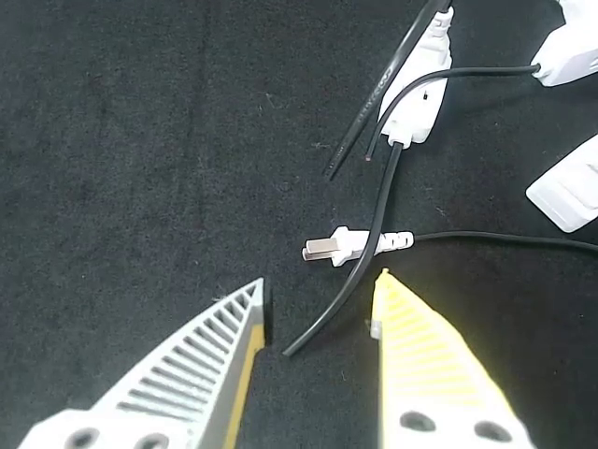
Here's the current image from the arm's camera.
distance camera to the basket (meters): basket not found
camera proximity the surface at (x=425, y=98) vs the surface at (x=496, y=409): surface at (x=496, y=409)
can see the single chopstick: no
pixel of the two-prong plug: (x=348, y=247)
